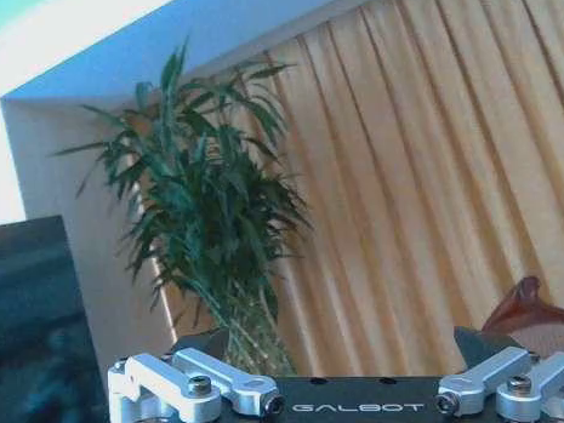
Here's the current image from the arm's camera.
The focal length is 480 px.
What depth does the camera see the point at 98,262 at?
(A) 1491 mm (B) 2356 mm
(B) 2356 mm
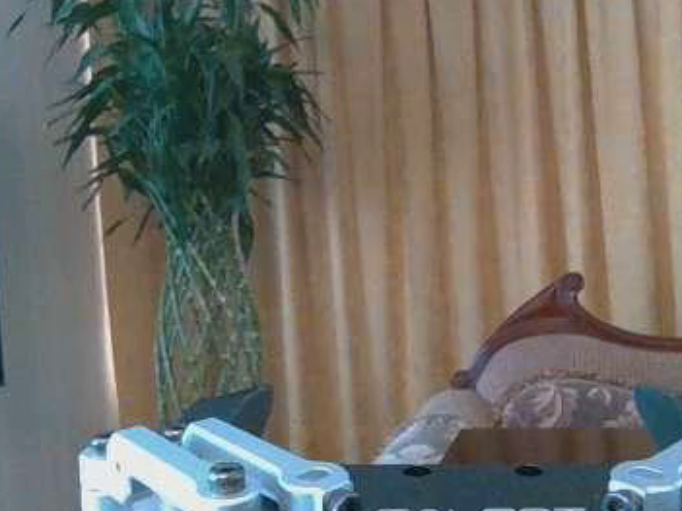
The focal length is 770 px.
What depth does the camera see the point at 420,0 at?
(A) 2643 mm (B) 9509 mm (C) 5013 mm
(A) 2643 mm
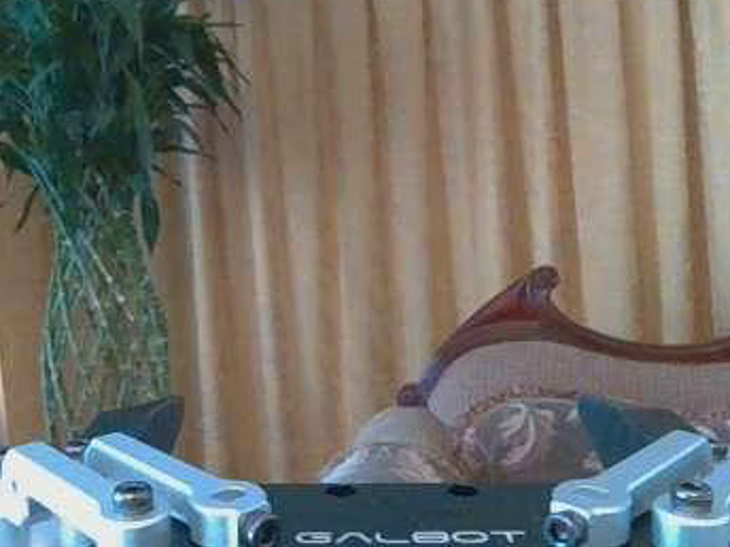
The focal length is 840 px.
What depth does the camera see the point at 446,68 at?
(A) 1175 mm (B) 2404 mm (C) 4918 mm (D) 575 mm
(B) 2404 mm
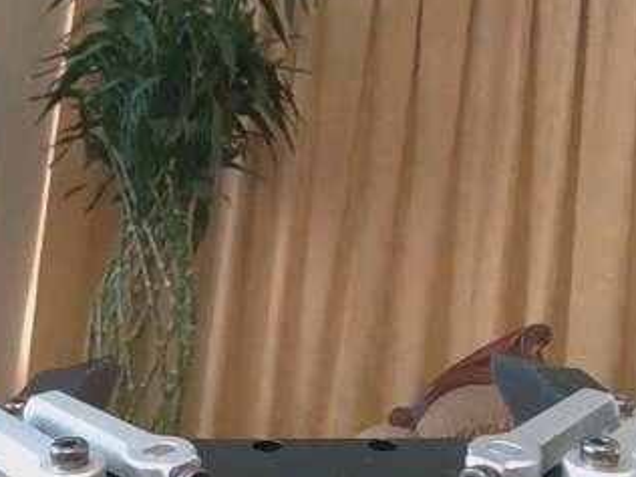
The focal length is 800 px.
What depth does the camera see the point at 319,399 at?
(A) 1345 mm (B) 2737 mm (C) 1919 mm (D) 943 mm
(B) 2737 mm
